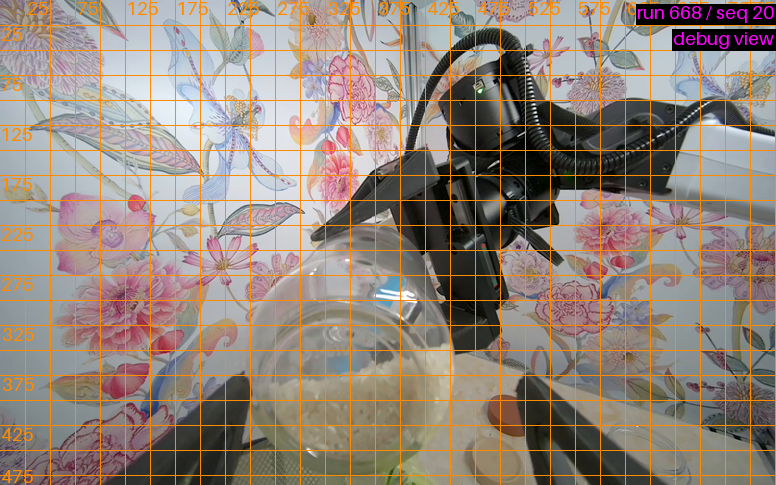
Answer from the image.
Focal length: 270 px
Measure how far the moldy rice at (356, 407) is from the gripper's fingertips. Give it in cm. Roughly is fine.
1 centimetre
